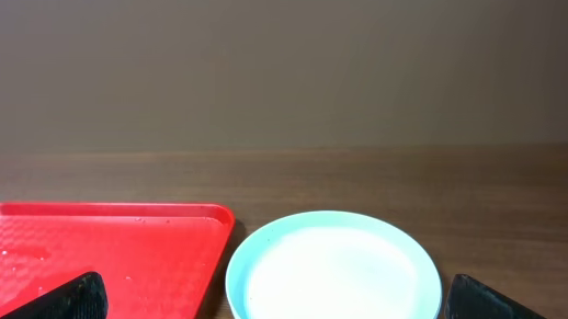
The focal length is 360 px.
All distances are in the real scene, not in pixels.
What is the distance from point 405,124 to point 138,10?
0.476 m

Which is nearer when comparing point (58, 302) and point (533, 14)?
point (58, 302)

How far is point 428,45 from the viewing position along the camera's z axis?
535 millimetres

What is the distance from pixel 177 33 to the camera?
0.581 m

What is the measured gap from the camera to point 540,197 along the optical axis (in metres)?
0.437

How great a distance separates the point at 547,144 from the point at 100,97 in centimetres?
76.9

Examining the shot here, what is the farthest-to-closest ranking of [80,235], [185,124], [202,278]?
[185,124] → [80,235] → [202,278]

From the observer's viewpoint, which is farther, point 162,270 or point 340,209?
point 340,209

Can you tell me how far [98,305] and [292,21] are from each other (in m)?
0.526

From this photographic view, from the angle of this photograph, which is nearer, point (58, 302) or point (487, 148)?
point (58, 302)

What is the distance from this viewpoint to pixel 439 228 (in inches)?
15.84

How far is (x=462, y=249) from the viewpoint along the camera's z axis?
370 millimetres

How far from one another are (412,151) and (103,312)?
0.556 m

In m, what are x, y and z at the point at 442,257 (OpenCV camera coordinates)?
(0.161, 0.099, 0.363)

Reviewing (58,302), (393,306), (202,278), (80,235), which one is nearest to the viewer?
(58,302)

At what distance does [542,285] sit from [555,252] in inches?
2.16

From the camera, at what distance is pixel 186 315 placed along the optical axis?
1.044ft

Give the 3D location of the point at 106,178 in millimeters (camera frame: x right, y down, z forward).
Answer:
(-300, 32, 594)

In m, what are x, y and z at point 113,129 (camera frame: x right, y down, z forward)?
(-0.331, -0.057, 0.681)

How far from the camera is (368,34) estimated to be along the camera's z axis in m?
0.541

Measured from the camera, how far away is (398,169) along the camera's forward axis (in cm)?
53.4

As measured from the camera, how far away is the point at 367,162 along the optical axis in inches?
22.12

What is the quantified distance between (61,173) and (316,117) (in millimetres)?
462
